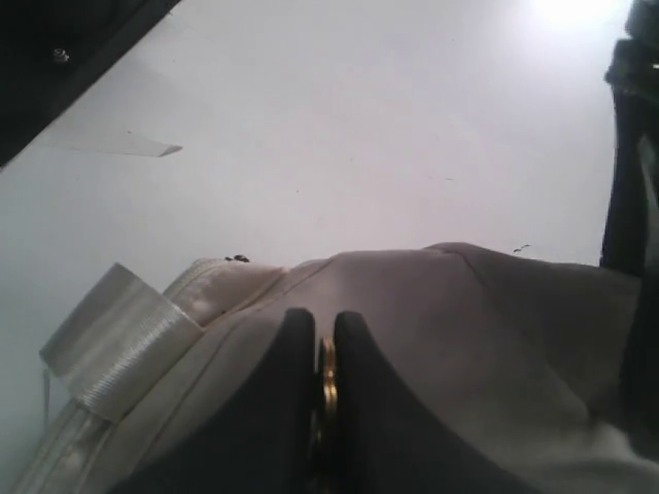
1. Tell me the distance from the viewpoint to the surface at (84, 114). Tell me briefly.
Maybe 33.1 centimeters.
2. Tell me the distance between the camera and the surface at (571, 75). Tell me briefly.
It's 43.1 centimeters away.
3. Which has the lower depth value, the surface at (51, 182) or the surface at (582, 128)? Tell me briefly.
the surface at (51, 182)
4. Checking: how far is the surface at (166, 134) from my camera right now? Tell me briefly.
Approximately 33.7 centimeters.
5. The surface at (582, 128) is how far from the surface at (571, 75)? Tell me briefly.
Looks like 5.3 centimeters.
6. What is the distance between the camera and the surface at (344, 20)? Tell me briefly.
About 40.8 centimeters.
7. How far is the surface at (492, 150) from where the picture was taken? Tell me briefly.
It's about 38.4 centimeters away.
